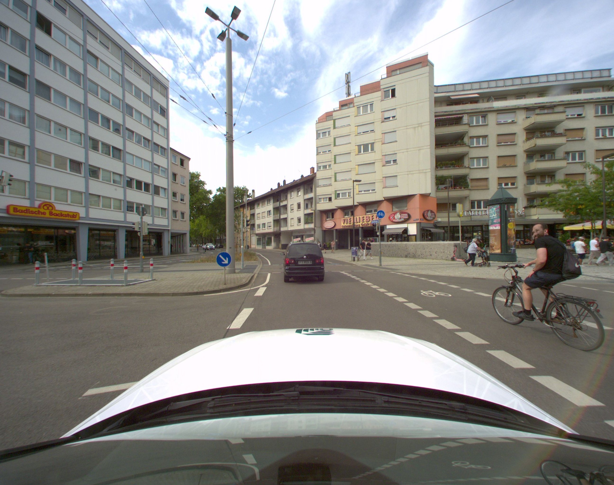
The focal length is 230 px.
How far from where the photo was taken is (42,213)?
18.8 m

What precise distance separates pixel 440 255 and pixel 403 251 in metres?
3.23

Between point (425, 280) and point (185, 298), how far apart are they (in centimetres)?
920

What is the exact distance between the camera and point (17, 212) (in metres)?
17.4

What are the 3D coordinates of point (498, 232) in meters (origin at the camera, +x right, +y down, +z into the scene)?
(13.18, -0.63, 16.20)

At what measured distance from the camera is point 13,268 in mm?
17352

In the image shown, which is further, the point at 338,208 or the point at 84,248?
the point at 338,208

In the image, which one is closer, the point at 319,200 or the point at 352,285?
the point at 352,285

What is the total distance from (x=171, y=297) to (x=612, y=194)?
28.6 meters

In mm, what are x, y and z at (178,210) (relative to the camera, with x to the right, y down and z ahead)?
(-20432, -4711, 35399)

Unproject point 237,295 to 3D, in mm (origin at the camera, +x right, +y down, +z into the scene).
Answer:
(-2384, 1753, 7476)

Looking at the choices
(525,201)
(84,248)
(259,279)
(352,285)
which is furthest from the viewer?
(525,201)

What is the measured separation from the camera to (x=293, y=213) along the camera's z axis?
46579 mm

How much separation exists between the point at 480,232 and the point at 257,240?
48023mm

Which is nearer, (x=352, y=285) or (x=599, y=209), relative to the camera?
(x=352, y=285)

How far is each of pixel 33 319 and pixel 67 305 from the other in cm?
142

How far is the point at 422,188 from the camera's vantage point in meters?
27.1

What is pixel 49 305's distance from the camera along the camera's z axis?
22.3 feet

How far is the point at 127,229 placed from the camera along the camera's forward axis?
88.7 ft

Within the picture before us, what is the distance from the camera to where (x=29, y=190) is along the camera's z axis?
60.1 feet

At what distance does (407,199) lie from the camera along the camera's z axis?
2834 centimetres

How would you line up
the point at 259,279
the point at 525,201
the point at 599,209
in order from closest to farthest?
the point at 259,279, the point at 599,209, the point at 525,201

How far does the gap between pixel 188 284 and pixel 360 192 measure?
1067 inches
